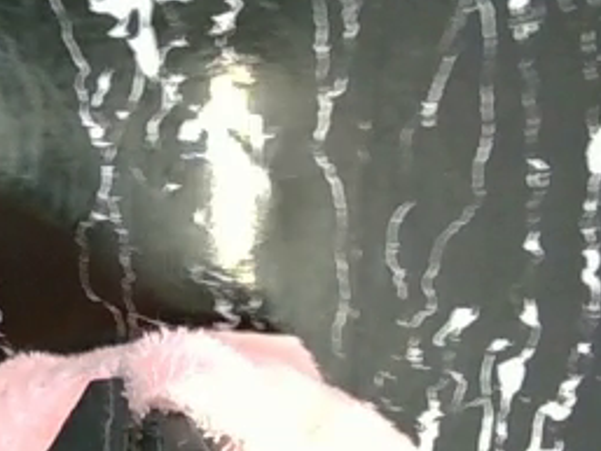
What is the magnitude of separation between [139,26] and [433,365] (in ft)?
0.656

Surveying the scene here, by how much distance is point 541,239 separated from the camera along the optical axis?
421 millimetres

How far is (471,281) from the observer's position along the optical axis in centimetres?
40.4

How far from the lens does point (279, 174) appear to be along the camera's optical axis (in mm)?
336

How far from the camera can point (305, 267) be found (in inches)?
13.89

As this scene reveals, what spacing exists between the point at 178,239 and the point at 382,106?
0.309 feet

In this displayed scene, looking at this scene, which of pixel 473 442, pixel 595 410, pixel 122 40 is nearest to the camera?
pixel 122 40

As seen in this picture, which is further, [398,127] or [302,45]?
[398,127]

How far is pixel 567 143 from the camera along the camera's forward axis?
414 mm

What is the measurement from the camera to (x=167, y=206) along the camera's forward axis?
1.029ft

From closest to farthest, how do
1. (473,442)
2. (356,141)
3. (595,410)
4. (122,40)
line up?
(122,40) < (356,141) < (473,442) < (595,410)

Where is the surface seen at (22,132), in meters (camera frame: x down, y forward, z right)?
(-0.029, 0.278, -0.087)

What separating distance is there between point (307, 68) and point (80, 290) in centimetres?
11.2

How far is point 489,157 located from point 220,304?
0.132 m

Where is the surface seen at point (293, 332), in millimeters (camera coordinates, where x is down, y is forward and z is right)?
(42, 358, -4)

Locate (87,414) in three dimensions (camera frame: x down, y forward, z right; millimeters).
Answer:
(25, 118, -28)

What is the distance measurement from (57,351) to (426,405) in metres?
0.177

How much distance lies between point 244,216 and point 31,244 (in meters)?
0.080

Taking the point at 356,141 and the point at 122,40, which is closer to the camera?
the point at 122,40

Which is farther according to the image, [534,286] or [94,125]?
[534,286]

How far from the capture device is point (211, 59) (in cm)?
30.9

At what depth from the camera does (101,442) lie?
107 millimetres

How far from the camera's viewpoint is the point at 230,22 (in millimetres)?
310
